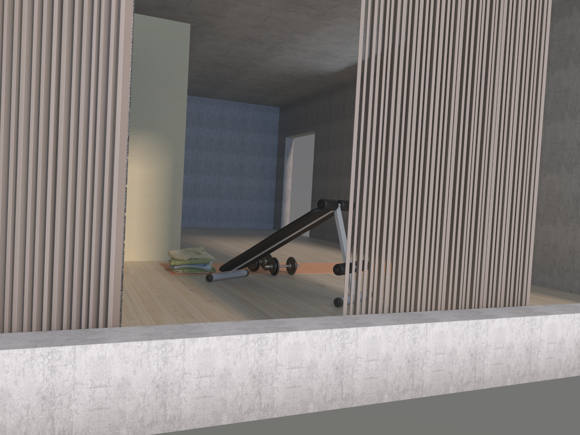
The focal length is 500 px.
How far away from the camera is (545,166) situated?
4.98m

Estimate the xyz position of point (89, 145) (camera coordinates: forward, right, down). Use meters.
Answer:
(1.70, -0.68, -0.24)

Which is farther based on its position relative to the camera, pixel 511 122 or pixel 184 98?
pixel 184 98

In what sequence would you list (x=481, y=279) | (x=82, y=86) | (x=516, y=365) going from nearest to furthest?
(x=82, y=86) → (x=516, y=365) → (x=481, y=279)

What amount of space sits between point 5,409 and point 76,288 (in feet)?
1.36

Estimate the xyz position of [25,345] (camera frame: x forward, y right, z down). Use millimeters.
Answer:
(1502, -790, 382)

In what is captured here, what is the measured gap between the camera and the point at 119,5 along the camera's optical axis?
175 cm

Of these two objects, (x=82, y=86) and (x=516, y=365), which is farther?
(x=516, y=365)

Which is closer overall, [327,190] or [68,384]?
[68,384]

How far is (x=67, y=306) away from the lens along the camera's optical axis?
1706 millimetres

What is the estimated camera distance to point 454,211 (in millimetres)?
2360

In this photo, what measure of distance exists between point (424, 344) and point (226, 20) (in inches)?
193

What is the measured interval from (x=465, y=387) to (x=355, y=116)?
1.26 m

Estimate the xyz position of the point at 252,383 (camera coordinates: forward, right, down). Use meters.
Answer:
(1.77, -0.13, 0.59)

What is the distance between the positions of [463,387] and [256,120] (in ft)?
31.5

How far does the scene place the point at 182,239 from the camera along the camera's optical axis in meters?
7.87

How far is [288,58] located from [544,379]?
19.6ft

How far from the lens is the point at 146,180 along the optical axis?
5.21 m

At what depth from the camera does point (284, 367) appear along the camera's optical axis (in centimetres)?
182

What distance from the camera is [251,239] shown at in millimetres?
8428

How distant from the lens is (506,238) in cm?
250

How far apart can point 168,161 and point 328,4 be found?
233cm

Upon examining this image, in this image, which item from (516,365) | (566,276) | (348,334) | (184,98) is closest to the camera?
(348,334)
